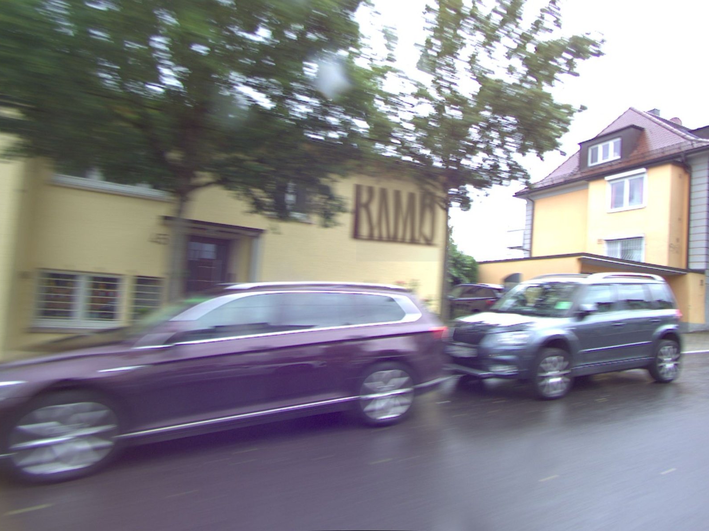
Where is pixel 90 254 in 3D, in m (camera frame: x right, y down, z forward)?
(-5.80, -0.23, 9.75)

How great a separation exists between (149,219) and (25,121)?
467 cm

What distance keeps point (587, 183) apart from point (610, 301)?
1833 cm

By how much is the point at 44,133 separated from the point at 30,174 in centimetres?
424

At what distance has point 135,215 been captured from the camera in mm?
10141

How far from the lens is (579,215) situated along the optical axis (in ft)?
77.9

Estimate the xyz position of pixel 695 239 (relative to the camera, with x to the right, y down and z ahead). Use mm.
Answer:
(14594, -1062, 18283)

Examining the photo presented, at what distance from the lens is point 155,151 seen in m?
6.52

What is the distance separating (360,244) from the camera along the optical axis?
1259cm

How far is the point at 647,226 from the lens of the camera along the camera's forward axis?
19.2m

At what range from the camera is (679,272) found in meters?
17.9

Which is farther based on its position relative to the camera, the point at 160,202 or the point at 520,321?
the point at 160,202

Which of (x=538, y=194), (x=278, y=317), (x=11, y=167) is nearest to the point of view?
(x=278, y=317)

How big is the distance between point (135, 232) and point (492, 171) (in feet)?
27.3

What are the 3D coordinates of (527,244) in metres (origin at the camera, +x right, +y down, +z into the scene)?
(10.80, -1.24, 26.87)

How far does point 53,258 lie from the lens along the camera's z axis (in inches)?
373

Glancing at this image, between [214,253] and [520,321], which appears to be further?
[214,253]

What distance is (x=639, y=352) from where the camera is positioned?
21.6 feet

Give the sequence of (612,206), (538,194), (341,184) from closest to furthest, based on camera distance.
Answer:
(341,184)
(612,206)
(538,194)

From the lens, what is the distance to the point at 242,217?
11152 mm

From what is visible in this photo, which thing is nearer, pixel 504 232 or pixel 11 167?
pixel 11 167

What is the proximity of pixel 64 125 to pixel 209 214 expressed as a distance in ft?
17.7

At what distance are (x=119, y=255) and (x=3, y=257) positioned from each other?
2088 mm
